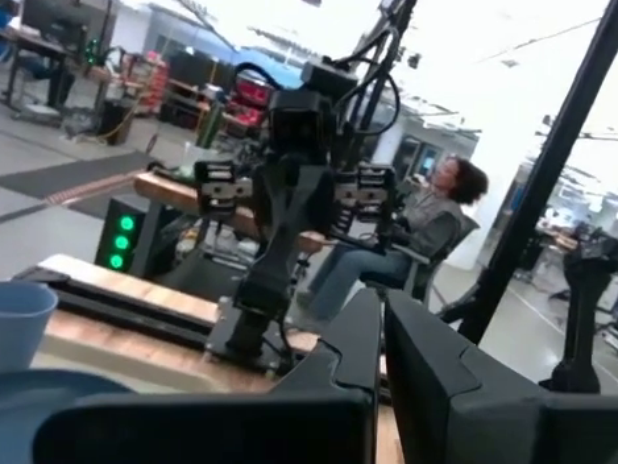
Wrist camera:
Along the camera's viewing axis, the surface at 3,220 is two hundred eighty-eight centimetres out.
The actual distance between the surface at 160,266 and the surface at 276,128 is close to two hundred one centimetres.
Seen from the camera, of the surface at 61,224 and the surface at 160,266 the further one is the surface at 61,224.
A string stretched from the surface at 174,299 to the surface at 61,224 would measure two hundred sixty-five centimetres.
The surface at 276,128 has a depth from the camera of forty-two centimetres.
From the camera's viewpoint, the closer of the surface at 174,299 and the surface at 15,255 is the surface at 174,299.
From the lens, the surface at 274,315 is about seventy-three centimetres away.
